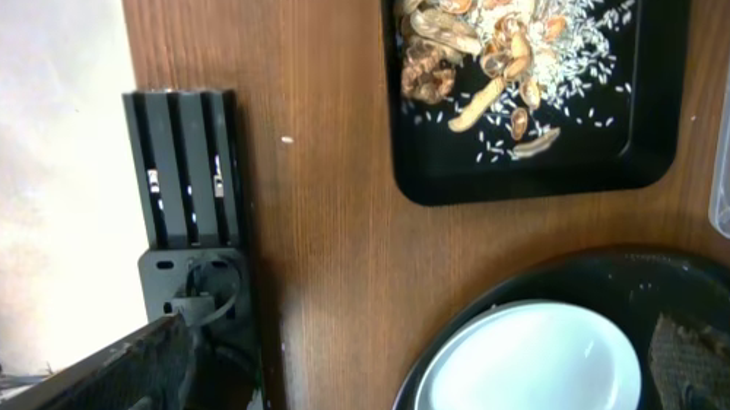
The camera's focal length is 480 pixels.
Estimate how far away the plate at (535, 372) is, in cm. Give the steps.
True span ~ 17.3 cm
Edges: (429, 366), (638, 366)
Apparent span = 638 - 429 = 209 px
Depth = focal length * true span / apparent span = 480 * 17.3 / 209 = 39.7 cm
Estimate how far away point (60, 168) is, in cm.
31.0
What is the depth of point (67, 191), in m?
0.315
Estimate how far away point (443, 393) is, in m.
0.385
